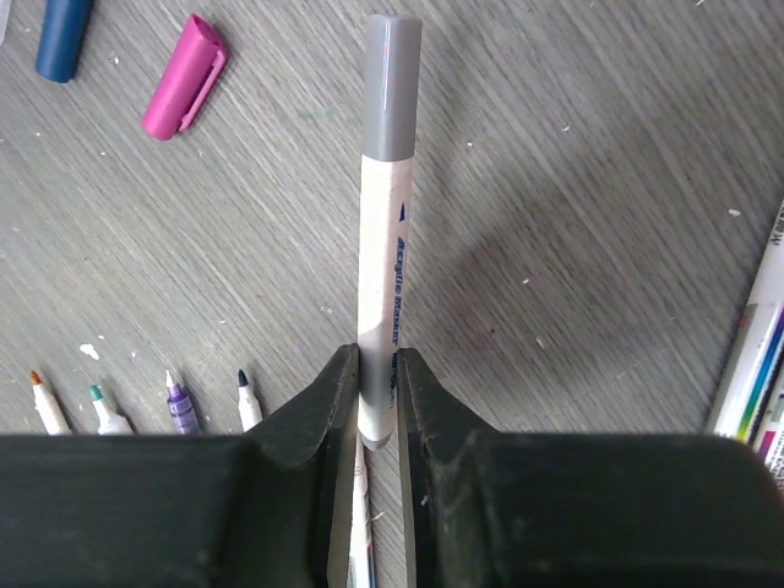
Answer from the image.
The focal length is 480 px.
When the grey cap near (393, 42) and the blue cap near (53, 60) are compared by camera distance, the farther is the blue cap.
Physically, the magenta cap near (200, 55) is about 1.6 inches in length.
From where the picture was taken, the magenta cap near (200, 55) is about 5.9 inches away.
